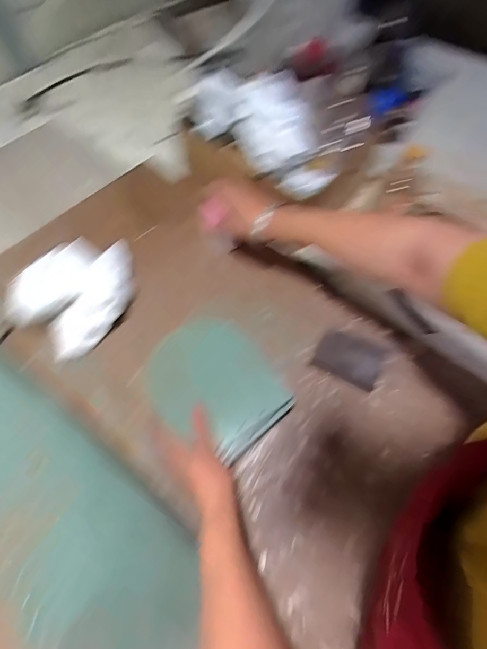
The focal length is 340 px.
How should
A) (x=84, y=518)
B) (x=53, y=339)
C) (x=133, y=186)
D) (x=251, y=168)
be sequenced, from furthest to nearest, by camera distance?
(x=133, y=186) > (x=251, y=168) > (x=53, y=339) > (x=84, y=518)

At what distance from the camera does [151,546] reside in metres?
0.43

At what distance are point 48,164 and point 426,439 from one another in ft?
3.01

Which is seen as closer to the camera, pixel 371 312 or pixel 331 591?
pixel 331 591

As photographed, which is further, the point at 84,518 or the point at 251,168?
the point at 251,168

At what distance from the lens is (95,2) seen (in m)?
1.13

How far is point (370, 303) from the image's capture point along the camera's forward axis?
565 millimetres

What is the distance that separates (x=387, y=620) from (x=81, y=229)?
824 mm

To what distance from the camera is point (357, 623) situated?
37.4 cm

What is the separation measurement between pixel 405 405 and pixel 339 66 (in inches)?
27.75

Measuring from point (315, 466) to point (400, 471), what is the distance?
0.11 metres

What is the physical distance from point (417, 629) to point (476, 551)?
5.8 cm

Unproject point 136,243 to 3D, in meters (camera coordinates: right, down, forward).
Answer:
(-0.240, -0.182, 0.771)

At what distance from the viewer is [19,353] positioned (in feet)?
1.95

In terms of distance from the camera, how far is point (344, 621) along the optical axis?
14.79 inches

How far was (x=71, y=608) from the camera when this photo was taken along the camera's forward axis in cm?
36.2

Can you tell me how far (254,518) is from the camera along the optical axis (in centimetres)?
42.9

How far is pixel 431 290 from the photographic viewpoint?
0.36 metres

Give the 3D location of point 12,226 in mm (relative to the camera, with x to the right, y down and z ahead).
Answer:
(-514, -218, 765)

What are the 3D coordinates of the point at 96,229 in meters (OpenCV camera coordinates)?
(-0.331, -0.214, 0.772)

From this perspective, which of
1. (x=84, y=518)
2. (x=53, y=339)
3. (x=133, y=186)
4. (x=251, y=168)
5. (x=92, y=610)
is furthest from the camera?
(x=133, y=186)

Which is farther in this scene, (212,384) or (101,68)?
(101,68)

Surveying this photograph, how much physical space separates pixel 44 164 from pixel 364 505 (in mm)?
913
